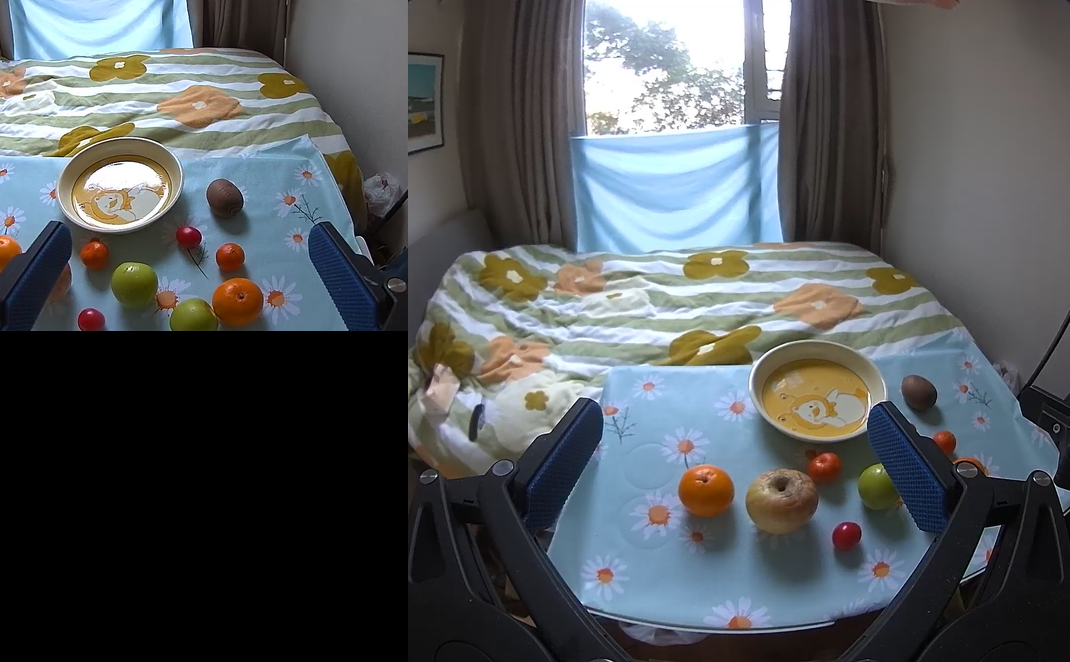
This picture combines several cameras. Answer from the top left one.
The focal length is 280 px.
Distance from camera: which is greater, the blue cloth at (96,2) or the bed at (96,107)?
the blue cloth
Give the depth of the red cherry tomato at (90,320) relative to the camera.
259 mm
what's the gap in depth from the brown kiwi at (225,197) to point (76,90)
625 mm
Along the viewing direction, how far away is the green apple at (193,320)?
251 mm
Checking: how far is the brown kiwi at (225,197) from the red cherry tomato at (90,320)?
243 mm
